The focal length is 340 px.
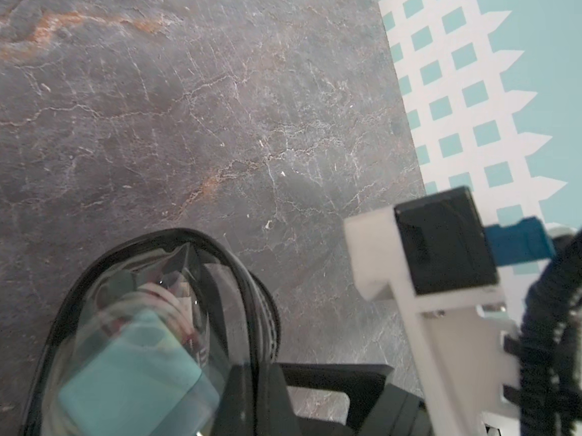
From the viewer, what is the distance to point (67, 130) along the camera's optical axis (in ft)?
0.48

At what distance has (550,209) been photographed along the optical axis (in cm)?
50.3

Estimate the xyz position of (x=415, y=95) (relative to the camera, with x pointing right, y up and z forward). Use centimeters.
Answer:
(21.0, 19.9, 60.1)

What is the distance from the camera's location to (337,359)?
0.28m

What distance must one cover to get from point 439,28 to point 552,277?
0.58m

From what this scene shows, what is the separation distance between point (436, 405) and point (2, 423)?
14.9 cm

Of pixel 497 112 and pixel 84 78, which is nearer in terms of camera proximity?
pixel 84 78

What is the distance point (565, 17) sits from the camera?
48.3cm

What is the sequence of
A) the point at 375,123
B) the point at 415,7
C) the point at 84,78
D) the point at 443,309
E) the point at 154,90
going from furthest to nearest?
1. the point at 415,7
2. the point at 375,123
3. the point at 154,90
4. the point at 84,78
5. the point at 443,309

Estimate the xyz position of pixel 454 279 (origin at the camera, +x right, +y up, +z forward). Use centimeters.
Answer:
(5.2, -1.8, 12.0)

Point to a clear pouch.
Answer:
(128,362)

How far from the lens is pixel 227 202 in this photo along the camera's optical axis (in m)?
0.22

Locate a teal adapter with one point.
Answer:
(132,404)

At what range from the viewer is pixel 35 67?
0.14m

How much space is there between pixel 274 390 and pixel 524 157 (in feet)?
1.83

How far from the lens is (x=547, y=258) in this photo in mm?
118

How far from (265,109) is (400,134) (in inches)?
12.16

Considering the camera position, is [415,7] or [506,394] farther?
[415,7]

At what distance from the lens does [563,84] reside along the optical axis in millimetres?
488
